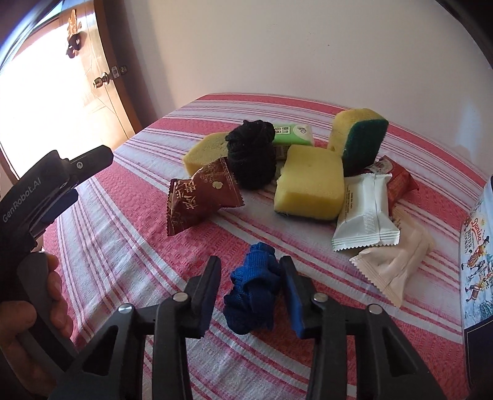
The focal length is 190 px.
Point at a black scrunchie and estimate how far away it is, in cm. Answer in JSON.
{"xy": [252, 157], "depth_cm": 14.5}
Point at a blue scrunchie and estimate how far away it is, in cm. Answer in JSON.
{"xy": [254, 292], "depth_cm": 8.8}
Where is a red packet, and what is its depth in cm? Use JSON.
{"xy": [397, 180], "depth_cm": 12.7}
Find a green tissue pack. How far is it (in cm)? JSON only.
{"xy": [293, 133], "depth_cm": 17.8}
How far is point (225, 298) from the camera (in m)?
0.093
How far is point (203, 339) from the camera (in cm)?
9.4
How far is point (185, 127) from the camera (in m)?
0.309
